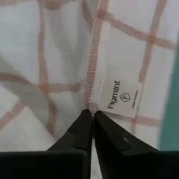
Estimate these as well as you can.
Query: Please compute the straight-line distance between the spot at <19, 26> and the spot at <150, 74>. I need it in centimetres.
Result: 11.7
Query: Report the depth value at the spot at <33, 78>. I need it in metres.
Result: 0.124
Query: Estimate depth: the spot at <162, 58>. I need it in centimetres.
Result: 15.2
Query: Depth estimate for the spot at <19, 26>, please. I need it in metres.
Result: 0.116
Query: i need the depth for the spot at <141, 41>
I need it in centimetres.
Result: 14.2
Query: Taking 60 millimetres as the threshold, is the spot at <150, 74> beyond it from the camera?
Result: Yes
